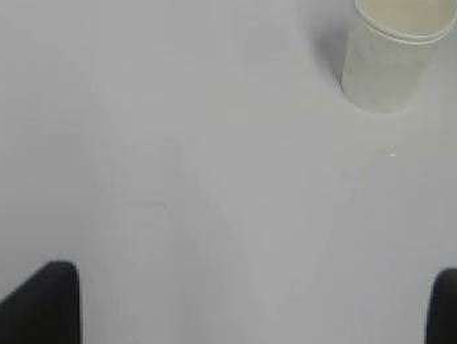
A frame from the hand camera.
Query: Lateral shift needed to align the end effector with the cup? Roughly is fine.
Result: right by 10 centimetres
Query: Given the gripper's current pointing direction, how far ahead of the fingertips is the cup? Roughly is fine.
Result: ~33 centimetres
